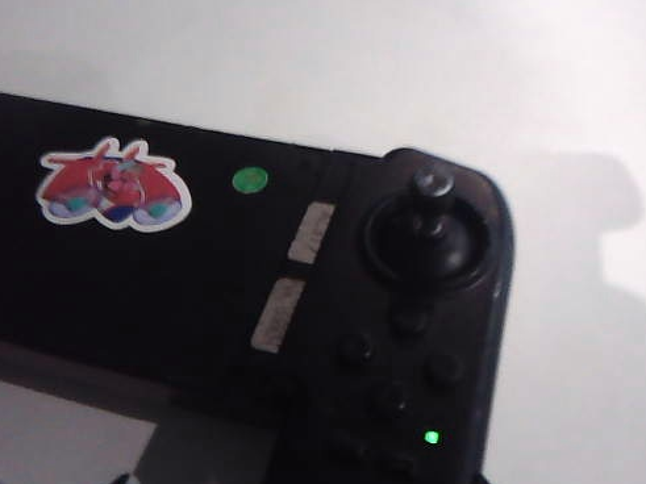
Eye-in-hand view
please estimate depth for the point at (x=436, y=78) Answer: ~23.7 cm
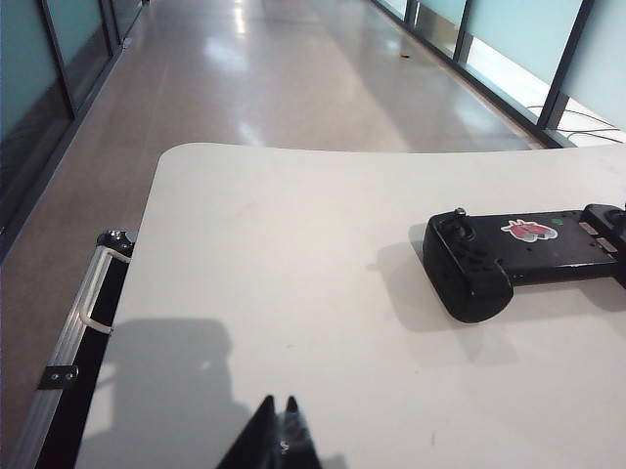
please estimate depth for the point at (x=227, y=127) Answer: ~228.5 cm
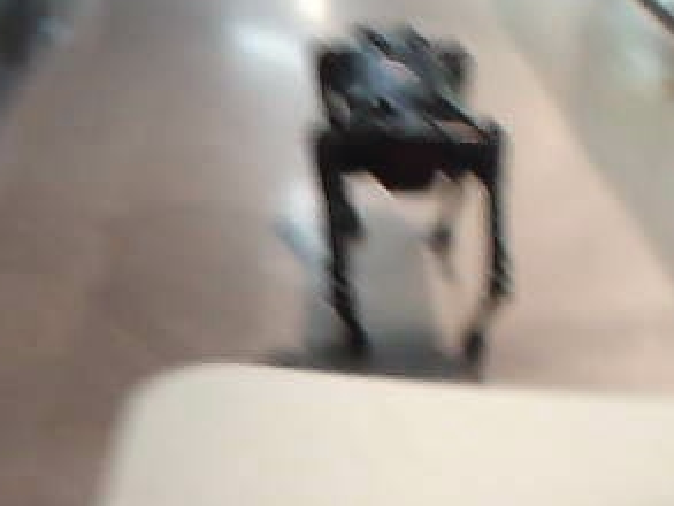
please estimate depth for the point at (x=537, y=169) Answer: ~287.1 cm
